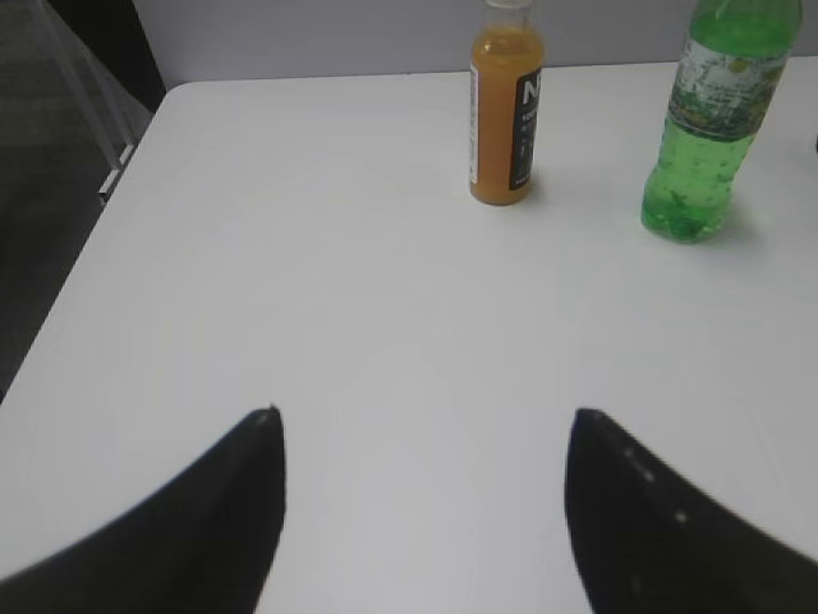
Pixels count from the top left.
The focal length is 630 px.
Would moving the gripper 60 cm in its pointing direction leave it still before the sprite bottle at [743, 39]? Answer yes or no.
No.
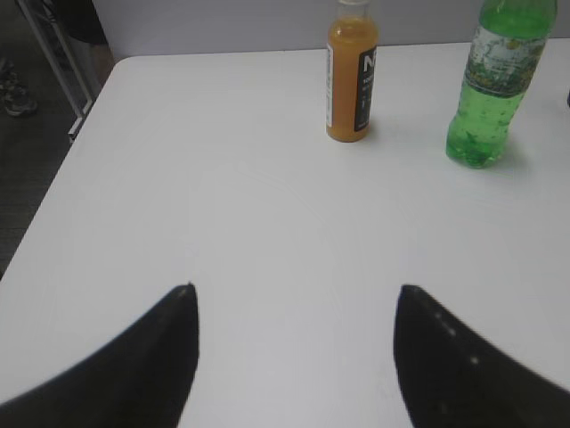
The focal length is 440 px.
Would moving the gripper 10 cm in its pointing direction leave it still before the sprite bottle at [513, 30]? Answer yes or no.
Yes.
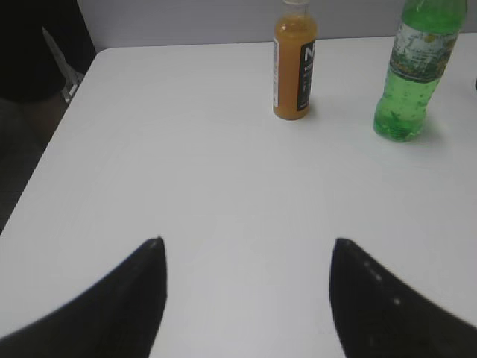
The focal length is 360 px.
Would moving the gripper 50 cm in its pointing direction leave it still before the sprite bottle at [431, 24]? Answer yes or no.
No.
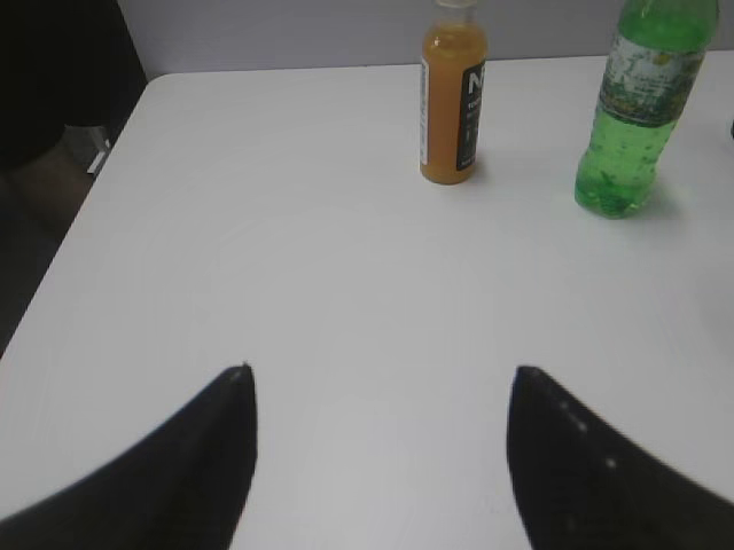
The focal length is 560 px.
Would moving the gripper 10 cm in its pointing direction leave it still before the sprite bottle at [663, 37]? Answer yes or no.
Yes.
